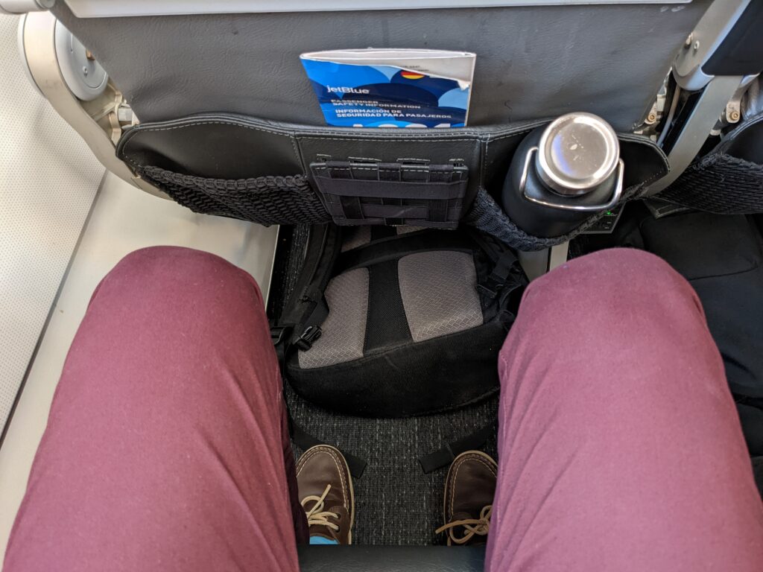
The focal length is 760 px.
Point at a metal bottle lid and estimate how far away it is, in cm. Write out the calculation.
Position in the image: (577, 153)
Edges: (544, 182), (609, 124)
Apparent size = √((609 - 544)² + (182 - 124)²) = 87 px
Real size ≈ 7.2 cm
Distance from the camera = focal length · real size / apparent size = 760 · 7.2 / 87 = 62.9 cm
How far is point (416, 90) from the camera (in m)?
0.62
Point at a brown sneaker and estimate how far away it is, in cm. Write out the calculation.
Position in the image: (326, 493)
Edges: (317, 445), (340, 544)
Apparent size = √((340 - 317)² + (544 - 445)²) = 102 px
Real size ≈ 13.7 cm
Distance from the camera = focal length · real size / apparent size = 760 · 13.7 / 102 = 102.1 cm
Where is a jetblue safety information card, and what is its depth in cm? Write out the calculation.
Position in the image: (391, 86)
Edges: (311, 82), (471, 89)
Apparent size = √((471 - 311)² + (89 - 82)²) = 160 px
Real size ≈ 13.2 cm
Distance from the camera = focal length · real size / apparent size = 760 · 13.2 / 160 = 62.7 cm
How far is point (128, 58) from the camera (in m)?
0.63
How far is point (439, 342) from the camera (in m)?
0.96
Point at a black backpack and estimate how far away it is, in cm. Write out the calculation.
Position in the image: (399, 318)
Edges: (276, 345), (520, 293)
Apparent size = √((520 - 276)² + (345 - 293)²) = 249 px
Real size ≈ 32.9 cm
Distance from the camera = focal length · real size / apparent size = 760 · 32.9 / 249 = 100.4 cm
